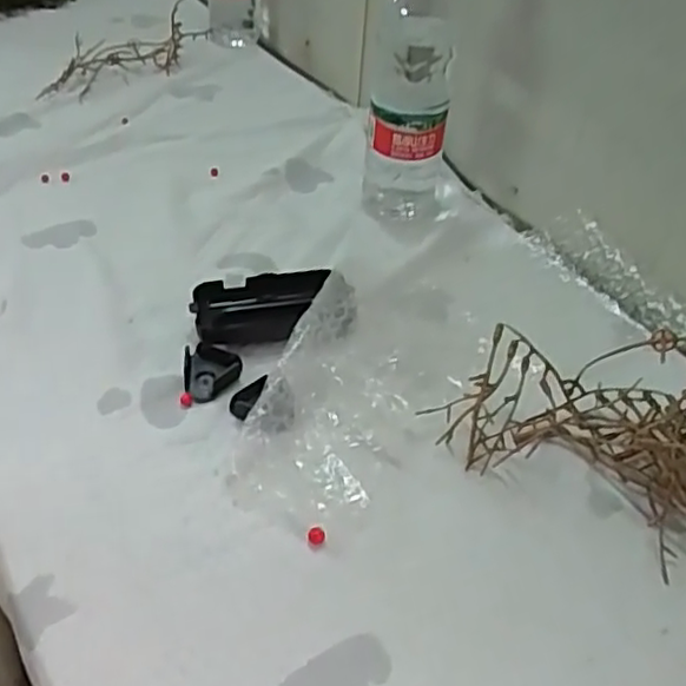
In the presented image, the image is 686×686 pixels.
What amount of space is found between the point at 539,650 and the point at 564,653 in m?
0.012

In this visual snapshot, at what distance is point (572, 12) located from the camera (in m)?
0.584

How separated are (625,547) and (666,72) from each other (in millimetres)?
322

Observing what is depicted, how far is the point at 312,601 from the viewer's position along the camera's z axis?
394 mm

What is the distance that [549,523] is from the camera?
441 mm

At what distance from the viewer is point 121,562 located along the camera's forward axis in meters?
0.400

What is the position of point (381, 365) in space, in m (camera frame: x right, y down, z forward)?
(0.025, 0.015, 0.505)

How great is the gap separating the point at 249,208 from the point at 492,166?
22.6cm

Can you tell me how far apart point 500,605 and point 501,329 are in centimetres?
16.1

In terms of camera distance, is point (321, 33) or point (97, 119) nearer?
point (97, 119)

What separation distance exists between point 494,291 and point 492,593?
250 mm

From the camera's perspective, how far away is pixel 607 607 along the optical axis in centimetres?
40.7

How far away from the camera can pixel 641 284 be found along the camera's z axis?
0.580 meters

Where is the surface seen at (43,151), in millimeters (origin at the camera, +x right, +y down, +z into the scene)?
(-285, -182, 722)

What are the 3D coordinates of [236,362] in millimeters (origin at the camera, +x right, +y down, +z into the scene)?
(-69, 13, 500)

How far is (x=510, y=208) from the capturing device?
2.308 feet

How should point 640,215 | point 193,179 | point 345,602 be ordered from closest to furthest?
point 345,602 → point 640,215 → point 193,179

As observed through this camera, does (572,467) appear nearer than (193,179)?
Yes

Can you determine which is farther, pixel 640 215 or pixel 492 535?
pixel 640 215

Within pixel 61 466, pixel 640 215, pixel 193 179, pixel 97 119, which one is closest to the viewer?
pixel 61 466

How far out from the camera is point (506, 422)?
1.517 feet

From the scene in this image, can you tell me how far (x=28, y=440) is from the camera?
457 mm

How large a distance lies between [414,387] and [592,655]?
19.0 centimetres
